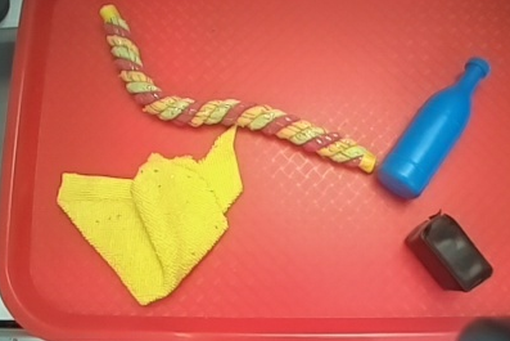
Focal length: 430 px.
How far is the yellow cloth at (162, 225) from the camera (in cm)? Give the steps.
Physical span ≈ 8.0 cm
Opposite edges: (145, 164), (178, 284)
Span in the image = √((178 − 145)² + (284 − 164)²) = 124 px
Depth = focal length × physical span / span in the image = 430 × 8.0 / 124 = 27.7 cm
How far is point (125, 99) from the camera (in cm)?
29.7
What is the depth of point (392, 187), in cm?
28.2
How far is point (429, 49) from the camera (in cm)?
30.5
